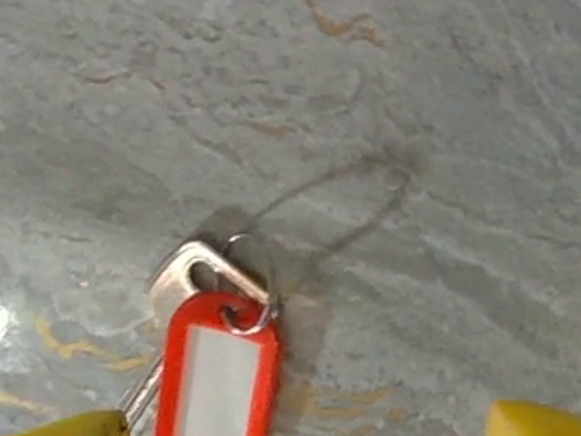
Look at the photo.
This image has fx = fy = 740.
The scene depth at the surface at x=366, y=148 is 0.12 meters.
The scene depth at the silver key @ x=187, y=276 is 0.14 meters.
distance from the surface at x=33, y=78 to the silver key @ x=187, y=276 is roughly 0.05 meters
Between the surface at x=515, y=352 and the surface at x=102, y=285, the nearer to the camera turns out to be the surface at x=515, y=352.
The camera sees the small red tag @ x=214, y=399 at a depth of 0.14 meters.
The surface at x=500, y=265 is at a depth of 0.12 meters.
